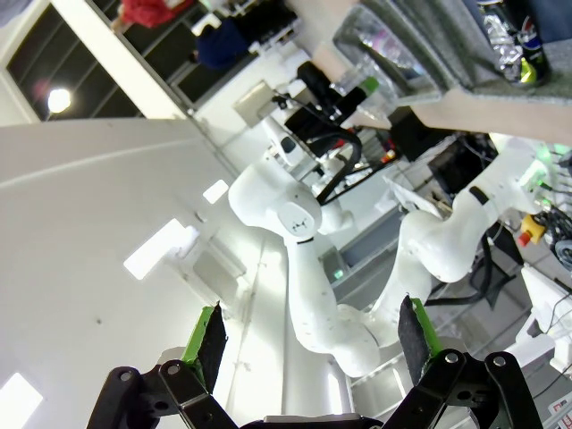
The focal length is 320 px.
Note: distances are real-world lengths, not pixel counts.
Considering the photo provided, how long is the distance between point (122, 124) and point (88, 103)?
3.020m

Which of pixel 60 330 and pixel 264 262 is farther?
pixel 264 262

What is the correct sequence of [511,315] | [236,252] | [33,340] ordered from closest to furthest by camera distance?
[33,340]
[511,315]
[236,252]

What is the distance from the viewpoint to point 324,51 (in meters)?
1.721

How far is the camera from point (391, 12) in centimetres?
42.5

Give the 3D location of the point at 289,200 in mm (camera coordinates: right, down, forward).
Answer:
(9, -39, 559)

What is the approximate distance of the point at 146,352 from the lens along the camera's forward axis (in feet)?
5.597

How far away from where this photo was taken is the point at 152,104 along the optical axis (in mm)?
5338

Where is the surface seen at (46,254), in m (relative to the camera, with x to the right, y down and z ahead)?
(-1.342, 0.174, 1.503)

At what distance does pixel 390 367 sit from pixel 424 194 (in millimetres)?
1803

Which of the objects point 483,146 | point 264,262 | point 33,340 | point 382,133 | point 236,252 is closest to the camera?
point 33,340

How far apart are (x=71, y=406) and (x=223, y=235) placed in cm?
272.7

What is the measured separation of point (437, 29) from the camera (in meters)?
0.353

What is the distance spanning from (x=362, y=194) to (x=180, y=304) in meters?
1.637

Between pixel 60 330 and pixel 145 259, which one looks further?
pixel 145 259

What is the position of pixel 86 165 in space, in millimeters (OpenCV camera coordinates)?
(-1608, -469, 2305)

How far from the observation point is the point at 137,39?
516.7 cm

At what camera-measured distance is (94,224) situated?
2014mm

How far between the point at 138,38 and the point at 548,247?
674.0 cm

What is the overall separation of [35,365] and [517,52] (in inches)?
70.19

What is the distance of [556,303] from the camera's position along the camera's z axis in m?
0.692

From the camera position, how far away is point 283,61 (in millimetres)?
5372

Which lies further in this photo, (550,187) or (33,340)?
(33,340)
